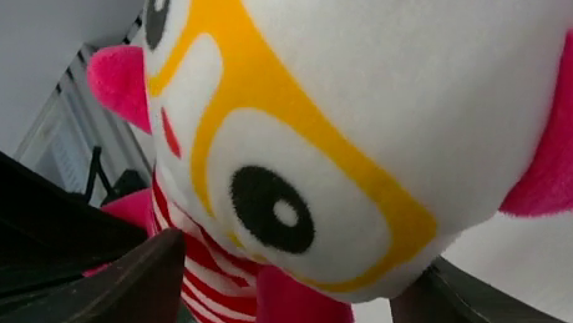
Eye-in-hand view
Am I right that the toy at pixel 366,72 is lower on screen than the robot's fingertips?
no
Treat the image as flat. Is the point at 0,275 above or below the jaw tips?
below
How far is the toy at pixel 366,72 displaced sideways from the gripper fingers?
right by 1.5 cm
